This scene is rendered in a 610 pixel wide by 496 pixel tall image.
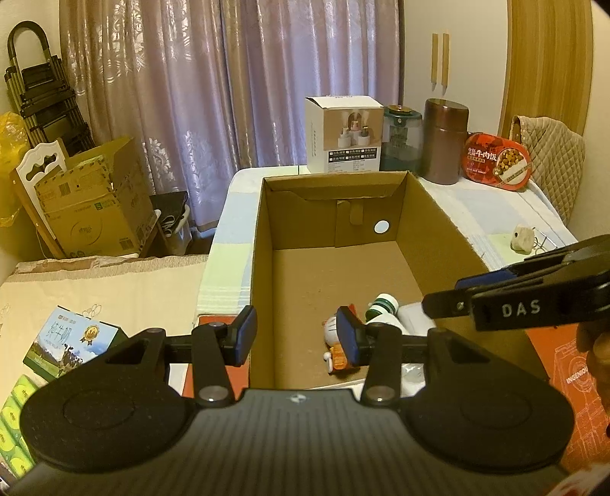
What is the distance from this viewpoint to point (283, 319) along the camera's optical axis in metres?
0.348

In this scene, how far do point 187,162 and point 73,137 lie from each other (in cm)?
75.7

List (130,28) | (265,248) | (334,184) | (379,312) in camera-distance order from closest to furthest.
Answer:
(379,312) < (265,248) < (334,184) < (130,28)

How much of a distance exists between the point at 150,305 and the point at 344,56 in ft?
4.393

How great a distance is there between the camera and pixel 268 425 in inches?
1.97

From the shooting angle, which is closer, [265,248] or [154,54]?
[265,248]

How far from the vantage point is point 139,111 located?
1.269 m

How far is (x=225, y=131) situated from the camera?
1.407 metres

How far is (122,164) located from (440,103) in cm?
100.1

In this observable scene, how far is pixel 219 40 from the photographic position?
1.089 metres

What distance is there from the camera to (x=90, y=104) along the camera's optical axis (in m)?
1.190

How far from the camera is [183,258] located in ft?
2.843

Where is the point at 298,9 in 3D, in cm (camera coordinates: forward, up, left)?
(103.0, 111.7, -0.2)

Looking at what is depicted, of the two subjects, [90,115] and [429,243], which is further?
[90,115]

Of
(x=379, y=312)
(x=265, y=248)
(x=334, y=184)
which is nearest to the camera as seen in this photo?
(x=379, y=312)

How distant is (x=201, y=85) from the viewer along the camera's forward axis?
124.6 centimetres

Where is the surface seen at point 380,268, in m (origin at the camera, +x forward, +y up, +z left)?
(0.410, -0.039, -0.122)

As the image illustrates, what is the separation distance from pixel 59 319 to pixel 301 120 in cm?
137.0

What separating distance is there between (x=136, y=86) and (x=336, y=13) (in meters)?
1.095

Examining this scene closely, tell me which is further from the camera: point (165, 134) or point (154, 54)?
point (165, 134)

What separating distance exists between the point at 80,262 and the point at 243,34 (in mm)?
1217

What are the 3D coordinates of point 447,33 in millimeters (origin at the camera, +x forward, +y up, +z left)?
(731, 775, -555)

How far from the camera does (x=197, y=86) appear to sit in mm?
1244
